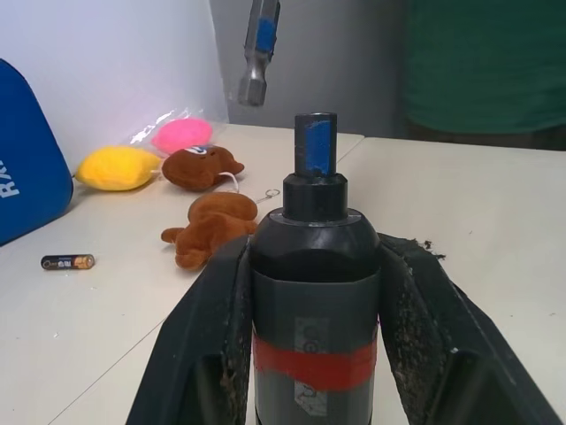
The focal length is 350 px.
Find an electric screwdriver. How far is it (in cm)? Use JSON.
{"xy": [315, 300], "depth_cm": 8.0}
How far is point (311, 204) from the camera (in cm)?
8.4
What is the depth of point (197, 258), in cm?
30.8
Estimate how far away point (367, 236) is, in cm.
8.3
